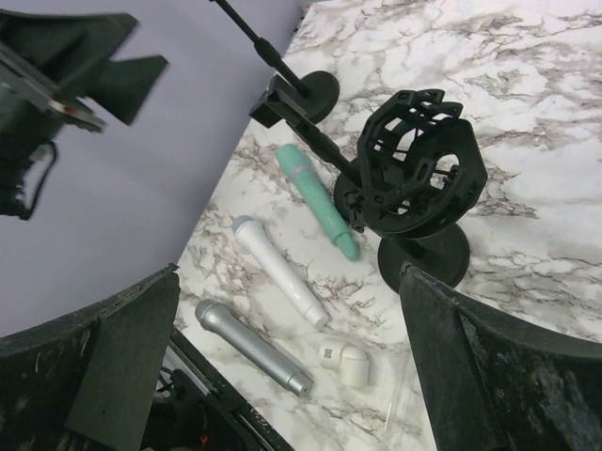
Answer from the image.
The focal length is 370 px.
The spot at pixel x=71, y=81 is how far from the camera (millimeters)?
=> 266
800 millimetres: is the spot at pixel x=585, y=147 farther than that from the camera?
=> No
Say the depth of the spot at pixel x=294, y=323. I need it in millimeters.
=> 528
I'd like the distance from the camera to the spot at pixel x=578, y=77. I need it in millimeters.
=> 417
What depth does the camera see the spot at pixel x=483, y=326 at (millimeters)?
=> 85
